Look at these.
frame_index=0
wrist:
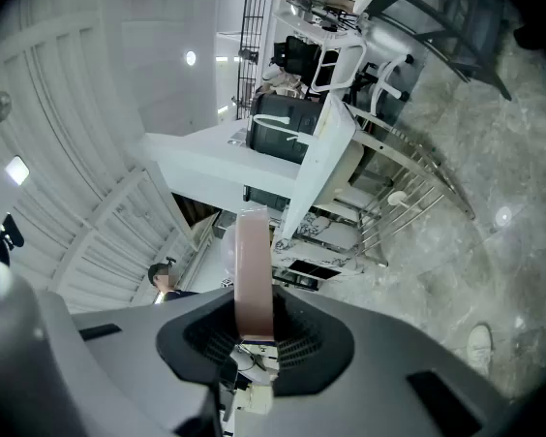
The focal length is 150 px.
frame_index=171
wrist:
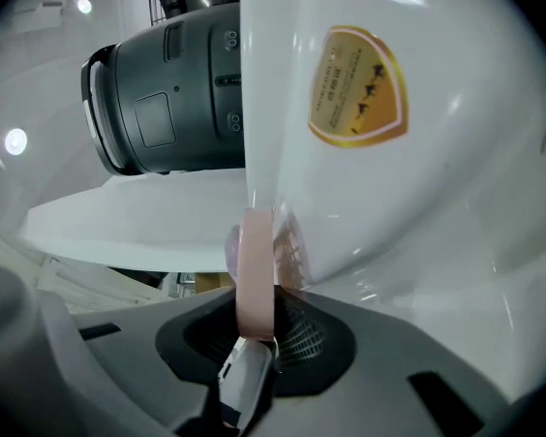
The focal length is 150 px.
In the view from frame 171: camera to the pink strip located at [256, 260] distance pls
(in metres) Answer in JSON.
{"value_m": 0.095}
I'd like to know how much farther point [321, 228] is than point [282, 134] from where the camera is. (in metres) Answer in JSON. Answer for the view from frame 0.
{"value_m": 0.193}
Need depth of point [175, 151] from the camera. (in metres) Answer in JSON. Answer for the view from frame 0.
{"value_m": 1.141}
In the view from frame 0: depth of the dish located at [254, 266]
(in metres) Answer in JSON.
{"value_m": 0.094}
